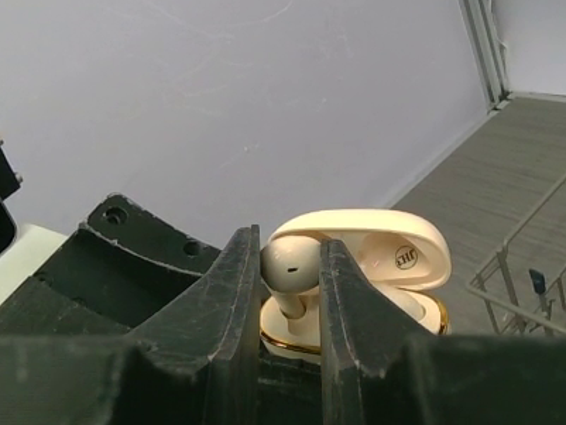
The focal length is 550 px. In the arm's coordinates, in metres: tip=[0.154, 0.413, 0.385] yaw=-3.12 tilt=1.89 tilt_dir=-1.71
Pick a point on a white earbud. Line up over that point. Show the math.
White earbud: at (291, 259)
Going straight down, the gripper lands at: (291, 253)
Error right in the picture ≈ 0.002 m
Error up in the picture ≈ -0.007 m
Picture right, in the arm's axes = (cos(yaw), sin(yaw)) = (cos(-3.12), sin(-3.12)) = (-1.000, -0.022)
Picture up, in the arm's axes = (-sin(yaw), cos(yaw)) = (0.022, -1.000)
Move = error right × picture right + error up × picture up = 0.002 × (-1.000, -0.022) + (-0.007) × (0.022, -1.000) = (-0.002, 0.007) m
New position = tip + move = (0.154, 0.413) + (-0.002, 0.007) = (0.152, 0.420) m
Distance to move = √((-0.002)² + 0.007²) = 0.007 m
Lined up already (within 0.02 m)? 0.007 < 0.02, so yes
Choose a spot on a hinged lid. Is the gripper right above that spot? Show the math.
Hinged lid: at (401, 252)
Going straight down, the gripper lands at: (291, 253)
Error right in the picture ≈ 0.028 m
Error up in the picture ≈ 0.000 m
Picture right, in the arm's axes = (cos(yaw), sin(yaw)) = (cos(-3.12), sin(-3.12)) = (-1.000, -0.022)
Picture up, in the arm's axes = (-sin(yaw), cos(yaw)) = (0.022, -1.000)
Move = error right × picture right + error up × picture up = 0.028 × (-1.000, -0.022) + 0.000 × (0.022, -1.000) = (-0.028, -0.001) m
New position = tip + move = (0.154, 0.413) + (-0.028, -0.001) = (0.126, 0.412) m
Distance to move = √((-0.028)² + (-0.001)²) = 0.028 m
Lined up (within 0.02 m)? 0.028 ≥ 0.02, so no
